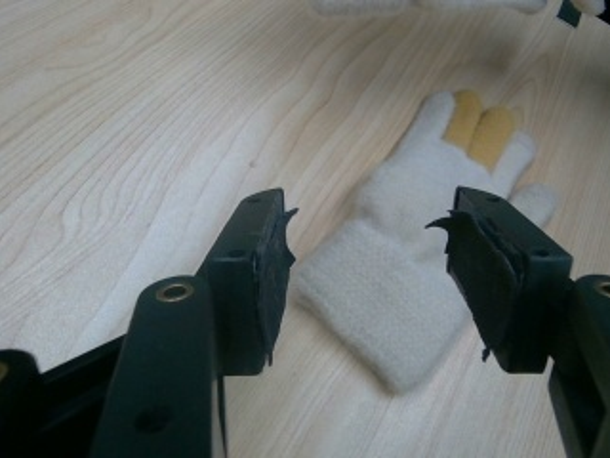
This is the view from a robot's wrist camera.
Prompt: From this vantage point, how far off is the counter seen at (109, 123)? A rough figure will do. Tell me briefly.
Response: Somewhere near 23 centimeters.

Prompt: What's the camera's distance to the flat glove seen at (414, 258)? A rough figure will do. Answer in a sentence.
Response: The flat glove seen at (414, 258) sits about 20 centimeters away.

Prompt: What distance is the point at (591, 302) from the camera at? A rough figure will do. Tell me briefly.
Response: Close to 6 centimeters.

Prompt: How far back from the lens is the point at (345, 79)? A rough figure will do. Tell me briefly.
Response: Around 27 centimeters.

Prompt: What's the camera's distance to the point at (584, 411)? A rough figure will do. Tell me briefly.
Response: Depth: 6 centimeters.

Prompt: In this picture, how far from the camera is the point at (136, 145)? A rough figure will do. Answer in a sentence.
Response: It's roughly 22 centimeters from the lens.

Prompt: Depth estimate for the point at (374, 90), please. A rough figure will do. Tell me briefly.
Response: Estimated at 27 centimeters.

